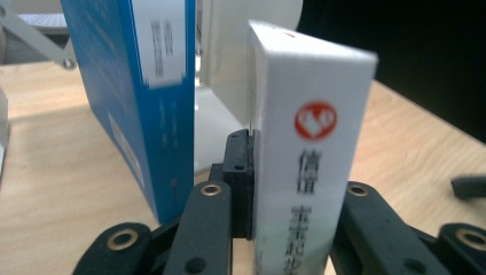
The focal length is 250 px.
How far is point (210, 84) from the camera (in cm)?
32.5
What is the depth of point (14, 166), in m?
0.203
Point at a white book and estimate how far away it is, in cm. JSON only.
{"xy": [311, 73], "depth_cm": 4.7}
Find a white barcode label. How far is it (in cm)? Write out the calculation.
Location: (159, 14)
Edge pixels: (138, 44), (185, 44)
Size in the image = 185 − 138 = 47 px
Real size ≈ 1.8 cm
Distance from the camera = focal length × real size ÷ size in the image = 250 × 1.8 ÷ 47 = 9.6 cm
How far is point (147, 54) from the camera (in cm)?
9.8
